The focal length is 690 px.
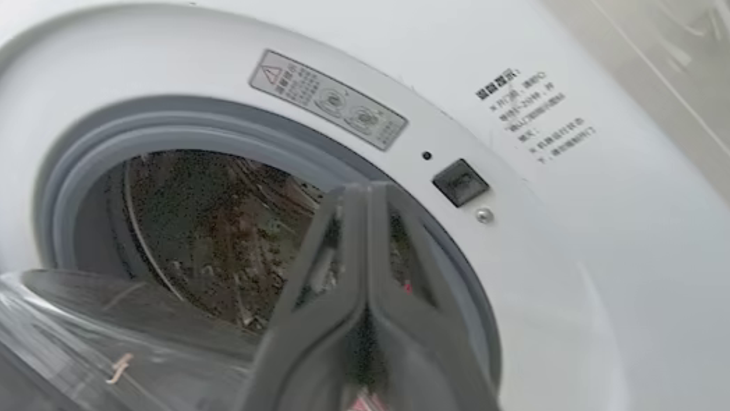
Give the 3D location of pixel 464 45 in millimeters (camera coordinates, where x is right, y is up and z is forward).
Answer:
(43, 70, 297)

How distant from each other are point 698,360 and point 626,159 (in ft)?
0.405

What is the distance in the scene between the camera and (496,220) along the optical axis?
36.6 cm

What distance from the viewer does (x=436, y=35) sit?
0.979 ft

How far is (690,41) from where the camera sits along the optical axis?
419 millimetres

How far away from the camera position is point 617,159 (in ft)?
1.005

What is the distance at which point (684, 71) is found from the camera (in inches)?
14.49

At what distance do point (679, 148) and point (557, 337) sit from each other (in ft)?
0.450

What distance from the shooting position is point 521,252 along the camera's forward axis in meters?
0.370

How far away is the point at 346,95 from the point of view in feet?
1.134

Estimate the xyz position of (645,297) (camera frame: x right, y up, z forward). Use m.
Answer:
(0.137, -0.045, 0.344)

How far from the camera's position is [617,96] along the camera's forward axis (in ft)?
0.950

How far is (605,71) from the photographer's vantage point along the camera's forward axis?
0.937ft

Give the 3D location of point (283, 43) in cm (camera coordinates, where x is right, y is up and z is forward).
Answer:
(-4.1, 8.1, 33.7)

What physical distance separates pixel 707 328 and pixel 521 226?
10.0cm
